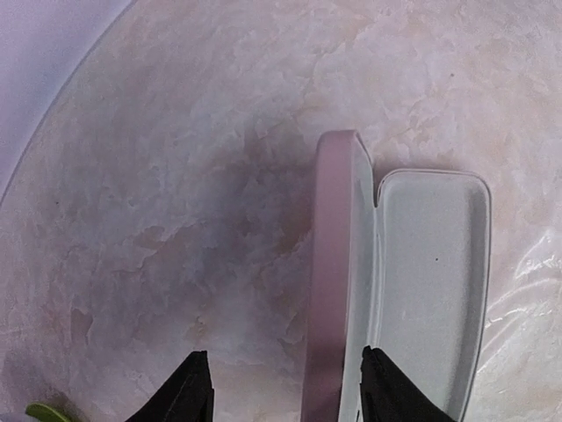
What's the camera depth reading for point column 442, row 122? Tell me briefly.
Roughly 6.8 inches from the viewpoint.
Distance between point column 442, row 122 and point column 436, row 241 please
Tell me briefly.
About 2.9 inches, straight-line.
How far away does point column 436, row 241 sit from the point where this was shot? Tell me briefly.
6.5 inches, roughly.
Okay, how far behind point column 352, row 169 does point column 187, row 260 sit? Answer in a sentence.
Point column 187, row 260 is farther by 3.8 inches.
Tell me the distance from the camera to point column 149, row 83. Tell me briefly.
8.8 inches or so.
